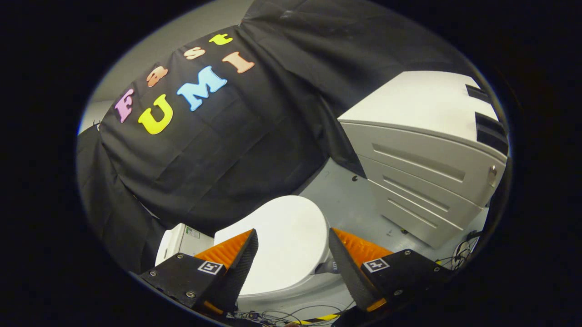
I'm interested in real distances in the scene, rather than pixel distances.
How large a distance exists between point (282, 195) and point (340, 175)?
0.50m

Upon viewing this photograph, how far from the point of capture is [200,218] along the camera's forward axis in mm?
962

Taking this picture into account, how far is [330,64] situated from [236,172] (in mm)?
1044

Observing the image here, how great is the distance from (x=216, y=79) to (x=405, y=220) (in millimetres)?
1446

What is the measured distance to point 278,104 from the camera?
1.02m

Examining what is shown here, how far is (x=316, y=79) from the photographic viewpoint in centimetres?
79.4

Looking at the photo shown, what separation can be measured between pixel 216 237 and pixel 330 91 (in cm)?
106.8

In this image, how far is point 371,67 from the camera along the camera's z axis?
50.9 cm

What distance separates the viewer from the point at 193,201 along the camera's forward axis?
3.033 feet

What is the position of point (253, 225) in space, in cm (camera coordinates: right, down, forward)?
(-12.8, 19.3, 40.9)

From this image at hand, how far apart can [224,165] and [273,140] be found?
0.41 m

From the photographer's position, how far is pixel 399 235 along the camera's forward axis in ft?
1.47

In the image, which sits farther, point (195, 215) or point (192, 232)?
point (195, 215)

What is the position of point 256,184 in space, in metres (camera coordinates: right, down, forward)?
(-0.291, 0.128, 1.087)

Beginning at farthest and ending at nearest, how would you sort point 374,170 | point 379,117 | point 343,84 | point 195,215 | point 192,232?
point 195,215
point 343,84
point 192,232
point 374,170
point 379,117

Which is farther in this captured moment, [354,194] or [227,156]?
[227,156]

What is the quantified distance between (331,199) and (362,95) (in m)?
0.73

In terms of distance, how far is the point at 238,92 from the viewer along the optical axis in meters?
0.91

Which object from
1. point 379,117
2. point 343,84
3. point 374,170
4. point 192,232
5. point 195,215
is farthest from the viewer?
point 195,215

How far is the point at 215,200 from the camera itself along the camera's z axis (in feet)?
3.27

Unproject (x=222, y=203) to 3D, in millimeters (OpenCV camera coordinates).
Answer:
(-558, 299, 1020)

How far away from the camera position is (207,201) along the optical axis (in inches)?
38.23

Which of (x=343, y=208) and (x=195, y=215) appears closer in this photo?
(x=343, y=208)
